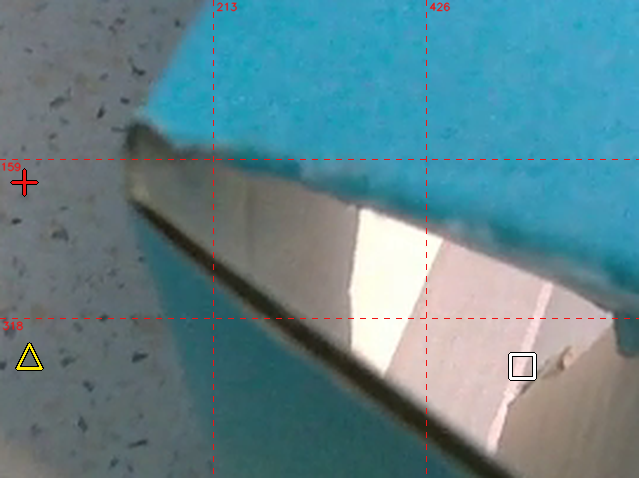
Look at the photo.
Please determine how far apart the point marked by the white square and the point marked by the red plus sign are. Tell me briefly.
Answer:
About 9.8 cm.
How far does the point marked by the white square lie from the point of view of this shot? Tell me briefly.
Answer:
Around 17.3 cm.
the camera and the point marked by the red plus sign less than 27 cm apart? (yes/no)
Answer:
Yes.
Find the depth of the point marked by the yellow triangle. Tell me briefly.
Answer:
Close to 15.7 cm.
